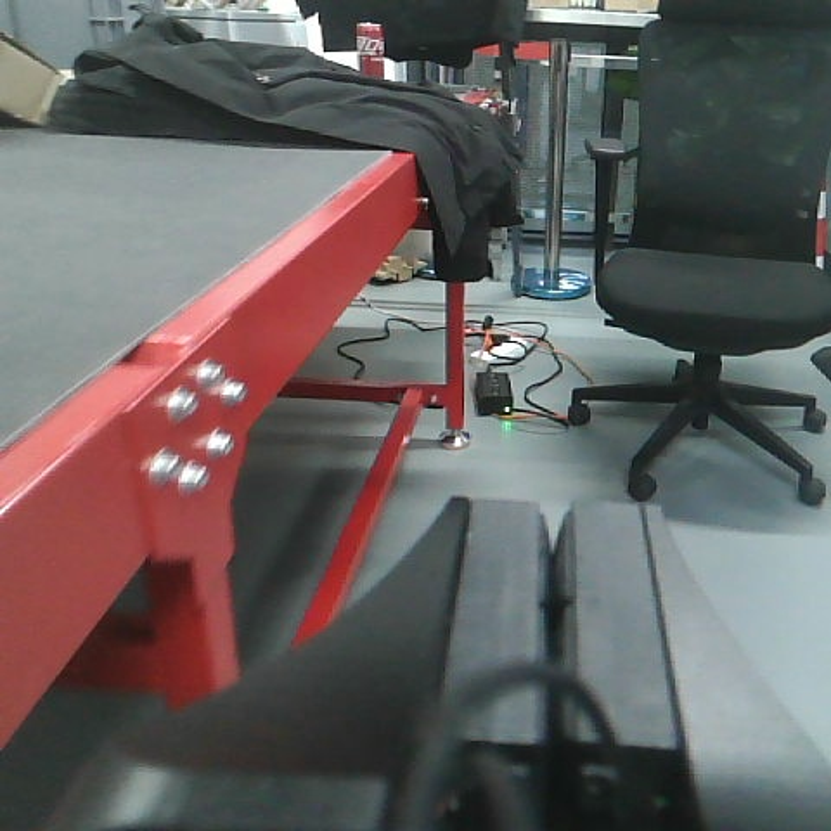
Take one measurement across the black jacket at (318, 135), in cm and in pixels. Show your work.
Actual span ≈ 74.0 cm
Edge pixels: (94, 49), (518, 213)
Span in pixels = √((518 - 94)² + (213 - 49)²) = 455 px
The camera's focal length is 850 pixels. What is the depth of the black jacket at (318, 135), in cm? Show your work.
Distance = focal length × actual span / span in pixels = 850 × 74.0 / 455 = 138.2 cm
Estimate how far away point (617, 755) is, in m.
0.07
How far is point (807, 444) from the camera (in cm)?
212.3
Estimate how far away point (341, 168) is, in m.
1.09
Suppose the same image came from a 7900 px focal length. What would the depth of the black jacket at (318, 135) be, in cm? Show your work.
Distance = focal length × actual span / span in pixels = 7900 × 74.0 / 455 = 1284.8 cm
